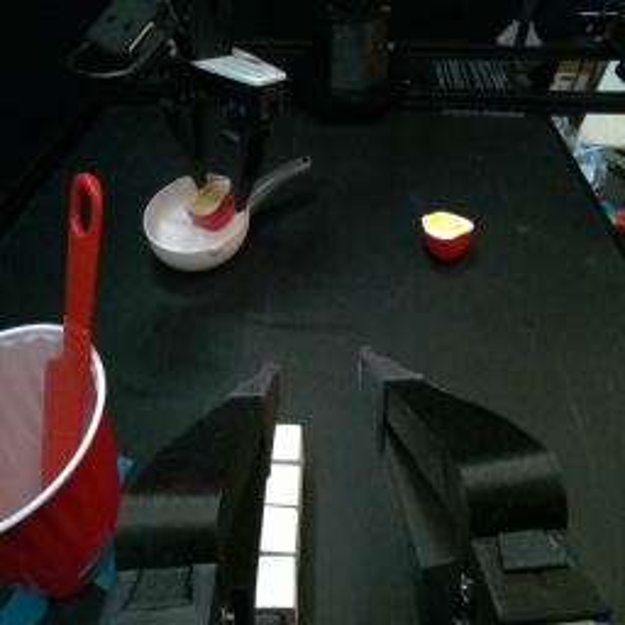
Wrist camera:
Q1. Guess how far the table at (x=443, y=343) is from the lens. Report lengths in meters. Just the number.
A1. 0.346

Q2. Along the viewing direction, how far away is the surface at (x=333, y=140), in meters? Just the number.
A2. 0.555

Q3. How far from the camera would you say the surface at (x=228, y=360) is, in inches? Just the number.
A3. 13.6

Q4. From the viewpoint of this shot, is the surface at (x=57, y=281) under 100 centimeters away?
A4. Yes

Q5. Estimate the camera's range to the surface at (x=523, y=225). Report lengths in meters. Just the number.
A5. 0.436

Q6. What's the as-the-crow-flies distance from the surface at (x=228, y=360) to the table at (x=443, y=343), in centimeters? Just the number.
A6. 19.4

